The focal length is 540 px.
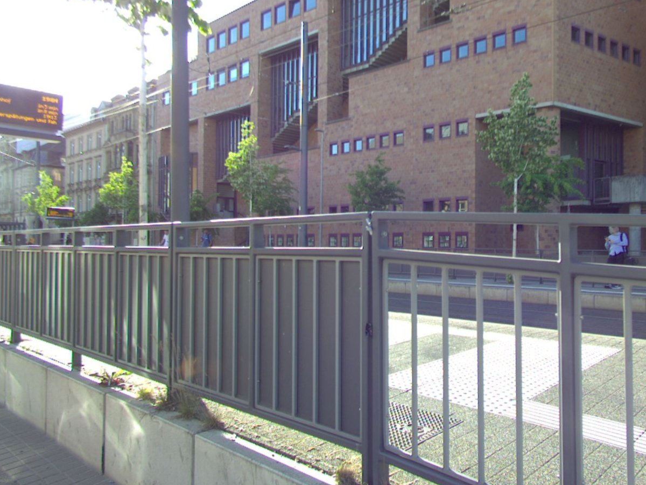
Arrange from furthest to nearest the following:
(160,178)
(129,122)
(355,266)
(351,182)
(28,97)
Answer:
(129,122)
(160,178)
(351,182)
(355,266)
(28,97)

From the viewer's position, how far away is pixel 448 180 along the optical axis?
101 ft

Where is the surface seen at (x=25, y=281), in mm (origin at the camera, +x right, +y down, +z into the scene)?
(-2437, 306, 4744)

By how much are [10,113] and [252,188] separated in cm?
1371

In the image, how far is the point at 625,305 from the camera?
1010 centimetres

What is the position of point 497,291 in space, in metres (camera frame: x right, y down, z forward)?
(4.08, 1.13, 12.23)

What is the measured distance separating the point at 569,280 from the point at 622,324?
5.49 metres

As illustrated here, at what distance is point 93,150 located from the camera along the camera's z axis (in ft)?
231

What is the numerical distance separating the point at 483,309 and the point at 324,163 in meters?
28.7

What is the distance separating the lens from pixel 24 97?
9.36m

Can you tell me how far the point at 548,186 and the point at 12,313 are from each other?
2335cm

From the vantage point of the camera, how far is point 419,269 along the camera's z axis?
17467mm

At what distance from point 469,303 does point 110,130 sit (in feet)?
207

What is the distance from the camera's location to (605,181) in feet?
100

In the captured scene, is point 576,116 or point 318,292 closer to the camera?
point 318,292

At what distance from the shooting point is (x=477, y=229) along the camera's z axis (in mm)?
29833

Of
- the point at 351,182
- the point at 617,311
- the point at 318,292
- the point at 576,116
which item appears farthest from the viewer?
the point at 351,182

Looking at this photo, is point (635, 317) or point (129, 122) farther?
point (129, 122)

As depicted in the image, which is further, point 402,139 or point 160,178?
point 160,178

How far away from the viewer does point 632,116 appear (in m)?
29.9

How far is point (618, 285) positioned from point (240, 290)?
415 inches

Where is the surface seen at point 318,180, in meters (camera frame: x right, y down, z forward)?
(-0.19, -4.40, 39.33)

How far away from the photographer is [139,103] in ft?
19.6
